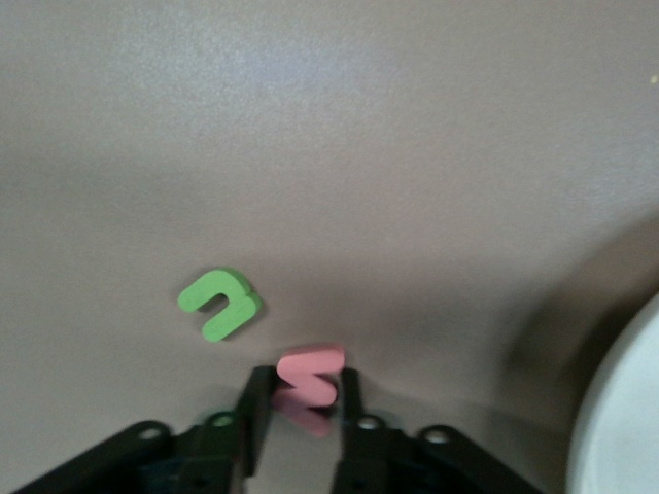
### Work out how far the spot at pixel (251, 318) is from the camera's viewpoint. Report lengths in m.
0.156 m

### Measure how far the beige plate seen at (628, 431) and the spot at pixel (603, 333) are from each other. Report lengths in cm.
3.5 cm

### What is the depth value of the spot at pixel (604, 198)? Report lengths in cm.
14.1 cm

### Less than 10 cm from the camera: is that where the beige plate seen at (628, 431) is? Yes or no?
No

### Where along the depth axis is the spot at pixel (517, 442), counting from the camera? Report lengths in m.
0.154 m

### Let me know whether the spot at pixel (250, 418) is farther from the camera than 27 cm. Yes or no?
No

